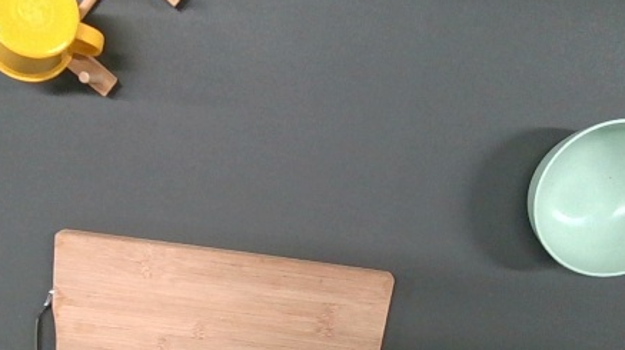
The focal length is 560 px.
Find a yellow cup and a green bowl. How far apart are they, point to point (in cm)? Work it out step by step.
Yellow cup: pixel (33, 22), depth ≈ 40.1 cm
Green bowl: pixel (611, 197), depth ≈ 50.8 cm
Difference in the image plane ≈ 50.8 cm
Depth difference = 50.8 − 40.1 = 10.7 cm
Total distance = √(difference in the image plane² + depth difference²) = √(50.8² + 10.7²) = 51.9 cm
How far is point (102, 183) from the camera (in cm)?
53.7
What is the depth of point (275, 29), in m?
0.495
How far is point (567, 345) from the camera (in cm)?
55.4
